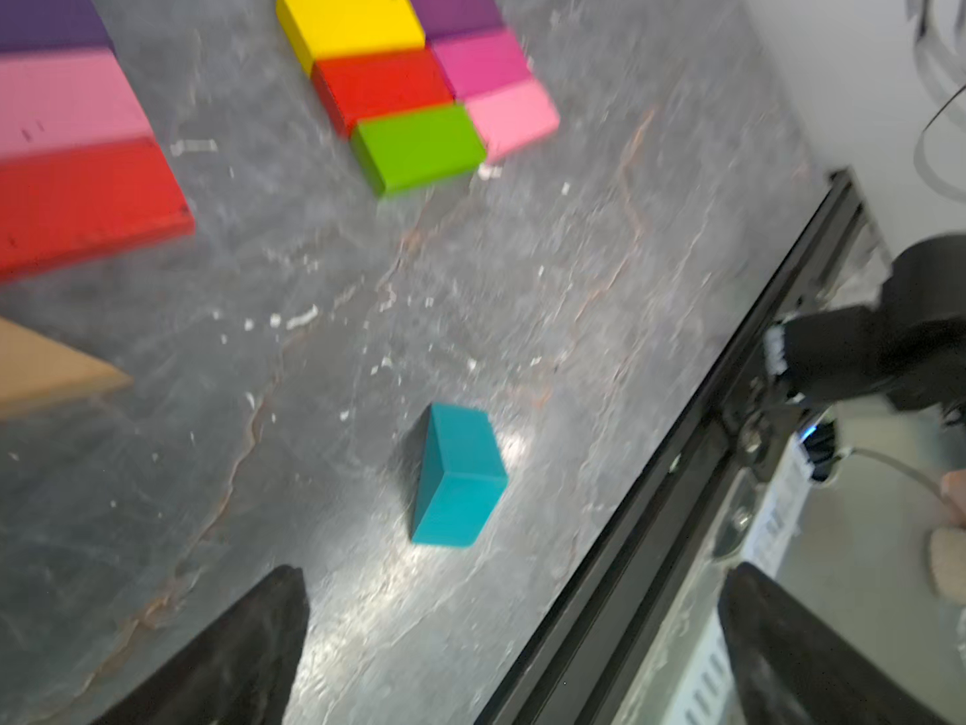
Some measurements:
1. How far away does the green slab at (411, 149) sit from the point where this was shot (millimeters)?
210mm
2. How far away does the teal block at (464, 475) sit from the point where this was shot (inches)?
7.0in
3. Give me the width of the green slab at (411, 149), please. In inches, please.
1.3in
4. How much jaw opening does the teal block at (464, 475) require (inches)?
1.4in
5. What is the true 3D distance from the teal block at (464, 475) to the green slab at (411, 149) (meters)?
0.141m
